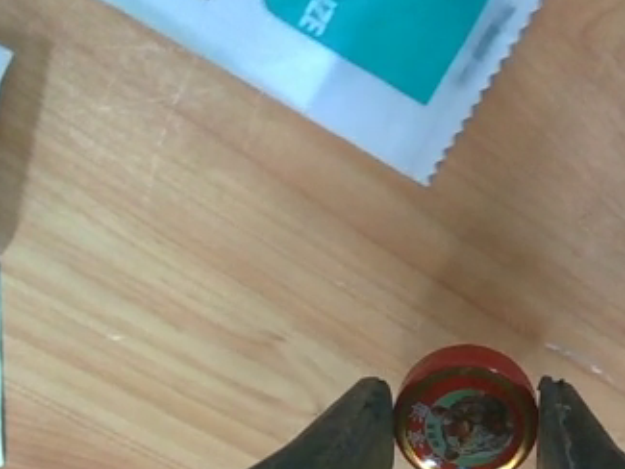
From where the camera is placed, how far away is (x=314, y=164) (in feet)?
0.497

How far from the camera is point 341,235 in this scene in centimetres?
15.5

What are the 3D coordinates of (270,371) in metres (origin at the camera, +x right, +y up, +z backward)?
(-0.008, -0.027, -0.166)

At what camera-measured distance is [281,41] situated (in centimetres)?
14.4

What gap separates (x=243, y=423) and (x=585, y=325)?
7.2 cm

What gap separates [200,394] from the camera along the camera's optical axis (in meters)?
0.170

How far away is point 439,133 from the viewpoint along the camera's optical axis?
14.4 centimetres

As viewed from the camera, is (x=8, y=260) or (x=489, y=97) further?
(x=8, y=260)

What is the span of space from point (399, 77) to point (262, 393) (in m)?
0.068

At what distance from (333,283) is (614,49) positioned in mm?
66

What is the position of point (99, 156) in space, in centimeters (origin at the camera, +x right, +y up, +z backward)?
(-3.6, 1.3, -15.8)

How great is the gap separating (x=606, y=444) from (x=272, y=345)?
0.256 feet

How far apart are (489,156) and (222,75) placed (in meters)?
0.048

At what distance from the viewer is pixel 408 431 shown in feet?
0.461

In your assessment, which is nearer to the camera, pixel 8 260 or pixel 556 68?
pixel 556 68

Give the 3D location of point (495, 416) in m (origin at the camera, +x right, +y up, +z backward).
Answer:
(0.031, -0.031, -0.136)

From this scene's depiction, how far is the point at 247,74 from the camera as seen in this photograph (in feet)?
0.484

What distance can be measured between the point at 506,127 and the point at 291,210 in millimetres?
42

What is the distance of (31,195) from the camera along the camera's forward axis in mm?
162

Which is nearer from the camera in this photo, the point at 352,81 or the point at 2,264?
the point at 352,81

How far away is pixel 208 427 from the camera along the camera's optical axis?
0.173 m
